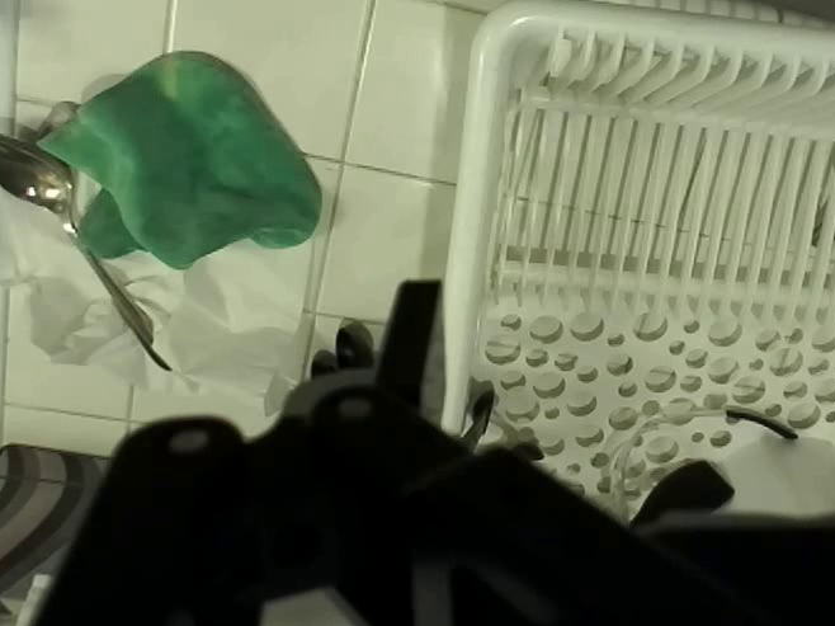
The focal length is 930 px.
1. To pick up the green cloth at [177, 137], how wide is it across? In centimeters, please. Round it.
I'd say 14 cm.
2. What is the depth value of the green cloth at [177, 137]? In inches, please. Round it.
Roughly 22 in from the viewpoint.
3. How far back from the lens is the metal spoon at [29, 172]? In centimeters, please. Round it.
55 cm or so.
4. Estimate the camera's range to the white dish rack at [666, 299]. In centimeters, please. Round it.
Roughly 63 cm.
